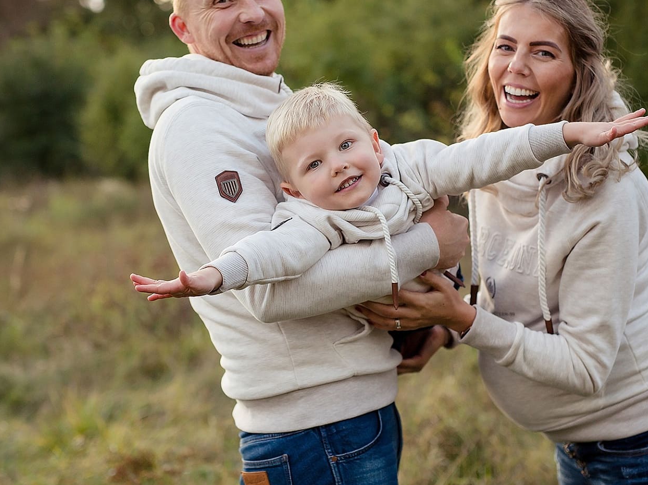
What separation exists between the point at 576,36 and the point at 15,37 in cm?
2971

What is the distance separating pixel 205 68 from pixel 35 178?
50.7 ft

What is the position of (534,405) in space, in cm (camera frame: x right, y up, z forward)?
(58, -45, 217)

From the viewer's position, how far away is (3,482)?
4078mm

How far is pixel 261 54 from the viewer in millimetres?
2137

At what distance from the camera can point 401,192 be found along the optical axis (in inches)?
78.7

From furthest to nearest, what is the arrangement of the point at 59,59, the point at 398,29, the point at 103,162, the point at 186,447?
the point at 59,59
the point at 103,162
the point at 398,29
the point at 186,447

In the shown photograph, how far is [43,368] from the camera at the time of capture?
5.71 meters

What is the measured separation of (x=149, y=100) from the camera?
2090mm

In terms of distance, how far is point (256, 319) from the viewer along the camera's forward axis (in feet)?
6.35

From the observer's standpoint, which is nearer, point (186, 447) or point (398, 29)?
point (186, 447)

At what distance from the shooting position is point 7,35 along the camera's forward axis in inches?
1136

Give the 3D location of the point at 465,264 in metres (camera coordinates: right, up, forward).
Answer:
(1.13, -0.18, 6.28)

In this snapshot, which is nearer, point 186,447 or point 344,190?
point 344,190

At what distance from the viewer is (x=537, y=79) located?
2.11m

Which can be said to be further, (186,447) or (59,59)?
(59,59)

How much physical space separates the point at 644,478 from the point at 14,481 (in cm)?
329

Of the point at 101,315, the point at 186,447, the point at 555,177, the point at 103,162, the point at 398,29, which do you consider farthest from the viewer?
the point at 103,162

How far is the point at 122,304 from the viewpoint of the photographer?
6531mm

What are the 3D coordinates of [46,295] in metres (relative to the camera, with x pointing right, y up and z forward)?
(-2.44, -0.47, 7.03)

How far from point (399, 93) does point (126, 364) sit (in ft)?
19.5

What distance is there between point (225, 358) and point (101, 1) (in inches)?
1260

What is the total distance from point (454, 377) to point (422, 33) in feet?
21.8
